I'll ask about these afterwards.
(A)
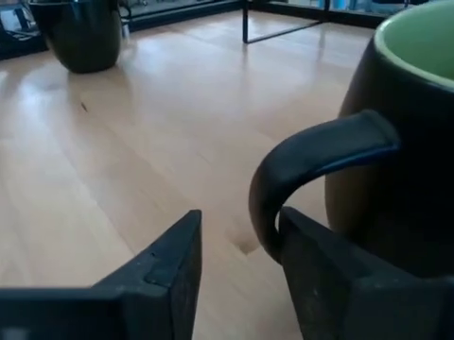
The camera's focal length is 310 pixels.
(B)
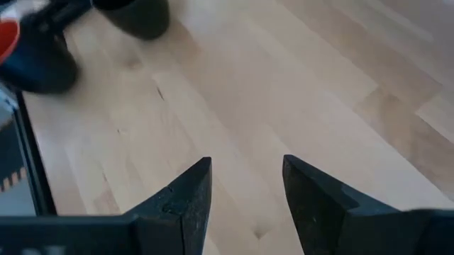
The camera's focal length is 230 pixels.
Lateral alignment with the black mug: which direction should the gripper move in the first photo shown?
right
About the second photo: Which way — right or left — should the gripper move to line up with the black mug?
left
